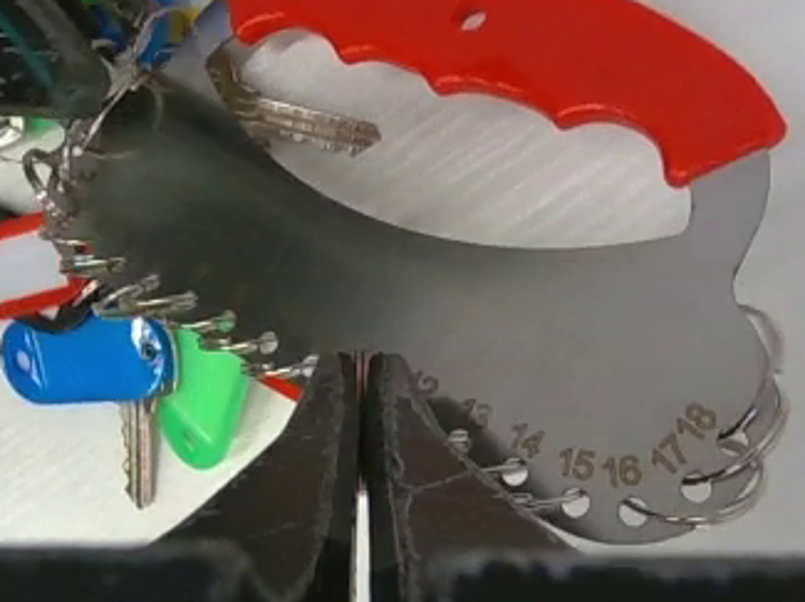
Prompt: Cutting the print down the middle and keeping only the left piece, would you still have most of the blue tag @ (117, 360)?
Response: yes

Prompt: Which side of the image, right or left, is nearer to the blue tag @ (117, 360)?
Response: left

